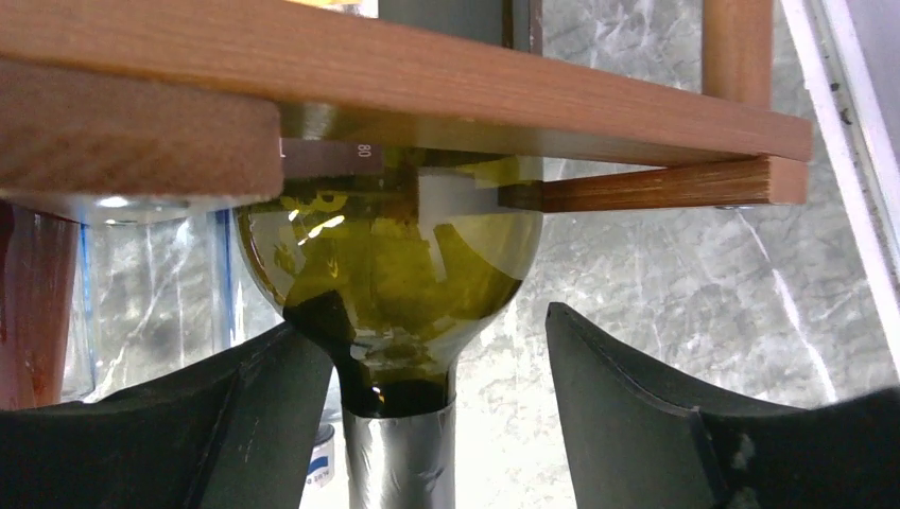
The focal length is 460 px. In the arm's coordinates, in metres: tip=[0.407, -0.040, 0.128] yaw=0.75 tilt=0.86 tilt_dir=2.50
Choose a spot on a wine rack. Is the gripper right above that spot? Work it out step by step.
Wine rack: at (154, 87)
Going straight down, the gripper lands at: (440, 310)
Offset right in the image: about 0.006 m, after correcting for the viewing angle (in raw pixels, the point is left of the landing spot)
Offset up in the image: about 0.036 m
Image right, in the arm's axes = (cos(yaw), sin(yaw)) = (cos(0.75), sin(0.75)) = (0.732, 0.682)
Image up, in the arm's axes = (-sin(yaw), cos(yaw)) = (-0.682, 0.732)
Move = offset right * image right + offset up * image up = 0.006 * (0.732, 0.682) + 0.036 * (-0.682, 0.732) = (-0.020, 0.030) m
New position = tip + move = (0.407, -0.040) + (-0.020, 0.030) = (0.387, -0.010) m
Length of the move = sqrt((-0.020)^2 + 0.030^2) = 0.036 m
Lined up (within 0.02 m)? 0.036 >= 0.02, so no
